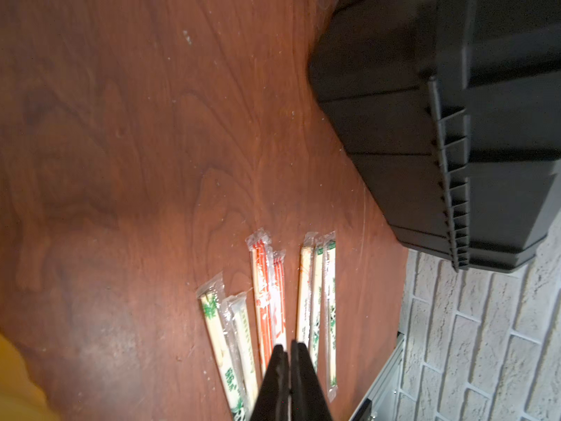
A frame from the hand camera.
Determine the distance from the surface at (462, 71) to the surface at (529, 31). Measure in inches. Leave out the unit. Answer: 1.0
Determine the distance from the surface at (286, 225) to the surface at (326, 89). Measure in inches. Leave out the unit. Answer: 4.3
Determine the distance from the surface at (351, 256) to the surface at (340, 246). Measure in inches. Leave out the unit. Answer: 1.6
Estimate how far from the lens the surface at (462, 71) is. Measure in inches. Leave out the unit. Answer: 4.6
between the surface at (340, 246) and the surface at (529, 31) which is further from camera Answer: surface at (340, 246)
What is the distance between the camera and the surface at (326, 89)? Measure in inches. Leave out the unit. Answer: 7.2
